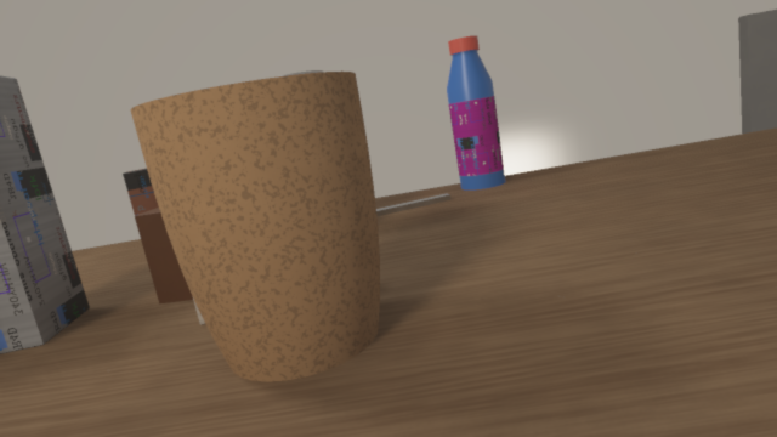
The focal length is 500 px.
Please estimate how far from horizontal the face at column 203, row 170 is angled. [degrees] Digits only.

89

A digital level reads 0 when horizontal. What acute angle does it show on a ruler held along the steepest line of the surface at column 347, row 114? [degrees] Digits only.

89

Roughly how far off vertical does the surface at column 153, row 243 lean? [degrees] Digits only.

0

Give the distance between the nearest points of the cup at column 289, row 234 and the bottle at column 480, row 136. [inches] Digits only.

11.3

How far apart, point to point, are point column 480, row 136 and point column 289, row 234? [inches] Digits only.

14.4

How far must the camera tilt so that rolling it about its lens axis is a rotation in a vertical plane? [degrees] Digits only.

12

